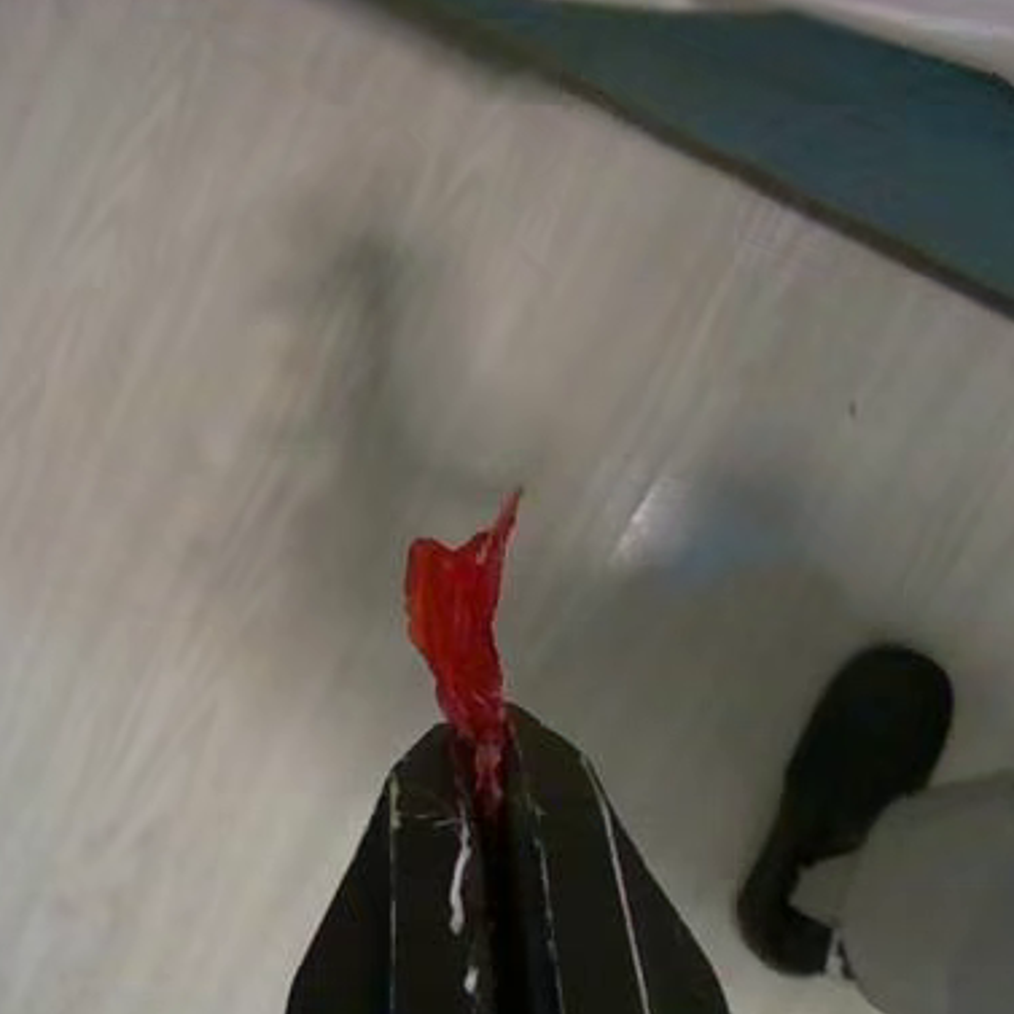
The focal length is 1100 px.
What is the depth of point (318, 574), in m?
0.653
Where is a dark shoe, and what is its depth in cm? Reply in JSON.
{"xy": [845, 781], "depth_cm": 58.4}
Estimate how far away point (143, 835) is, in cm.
70.2
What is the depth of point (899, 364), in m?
0.582
